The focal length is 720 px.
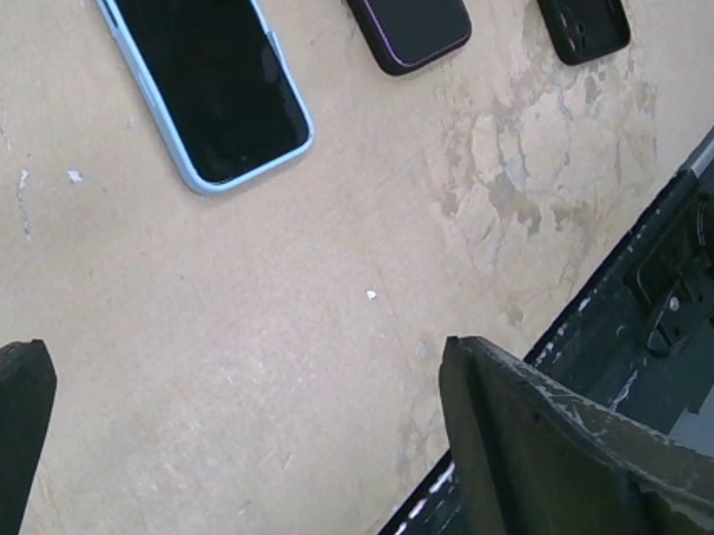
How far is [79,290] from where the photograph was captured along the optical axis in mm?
297

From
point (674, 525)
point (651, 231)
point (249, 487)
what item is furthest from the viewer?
point (651, 231)

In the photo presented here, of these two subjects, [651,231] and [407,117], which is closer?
[407,117]

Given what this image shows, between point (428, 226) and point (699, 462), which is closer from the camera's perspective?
point (699, 462)

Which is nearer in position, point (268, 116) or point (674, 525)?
point (674, 525)

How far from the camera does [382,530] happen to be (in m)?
0.378

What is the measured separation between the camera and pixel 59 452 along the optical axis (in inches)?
11.28

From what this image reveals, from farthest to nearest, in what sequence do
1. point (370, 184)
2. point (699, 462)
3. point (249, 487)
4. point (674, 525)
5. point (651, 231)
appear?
point (651, 231), point (370, 184), point (249, 487), point (699, 462), point (674, 525)

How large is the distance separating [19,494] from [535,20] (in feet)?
1.512

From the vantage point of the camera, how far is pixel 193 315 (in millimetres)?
326

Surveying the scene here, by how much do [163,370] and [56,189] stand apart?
0.092 meters

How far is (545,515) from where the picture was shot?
0.324ft

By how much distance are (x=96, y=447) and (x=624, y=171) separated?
0.406 metres

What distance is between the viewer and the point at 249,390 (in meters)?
0.339

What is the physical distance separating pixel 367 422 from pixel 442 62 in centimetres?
21.8

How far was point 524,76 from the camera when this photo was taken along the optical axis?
480 millimetres

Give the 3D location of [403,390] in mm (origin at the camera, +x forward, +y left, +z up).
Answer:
(393, -24, -65)

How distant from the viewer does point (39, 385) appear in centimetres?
13.5

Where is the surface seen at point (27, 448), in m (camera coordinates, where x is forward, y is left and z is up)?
(0.129, 0.061, -0.034)

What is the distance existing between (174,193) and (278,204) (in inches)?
2.18

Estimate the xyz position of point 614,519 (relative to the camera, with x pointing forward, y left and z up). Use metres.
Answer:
(0.080, -0.027, -0.026)

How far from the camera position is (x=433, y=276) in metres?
0.414

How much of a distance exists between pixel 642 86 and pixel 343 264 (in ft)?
1.037
